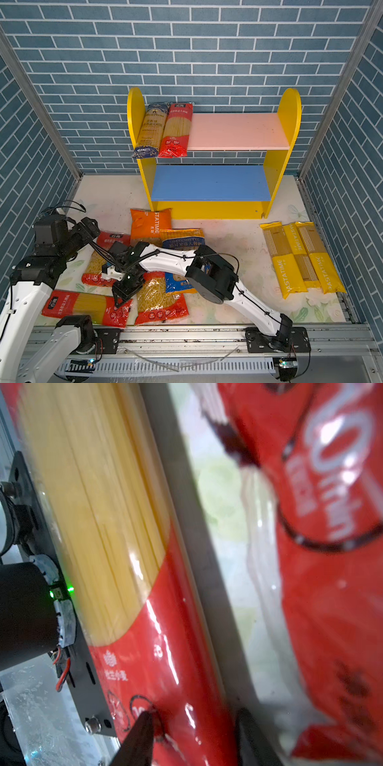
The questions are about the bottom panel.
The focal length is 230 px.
Operator: how to center the jaws on the red spaghetti pack at (168, 661)? left or right, up or down, how much
Robot: left by 0.6 cm, up by 3.2 cm
Operator: Find the depth of the red spaghetti pack at (168, 661).
Robot: approximately 7.9 cm
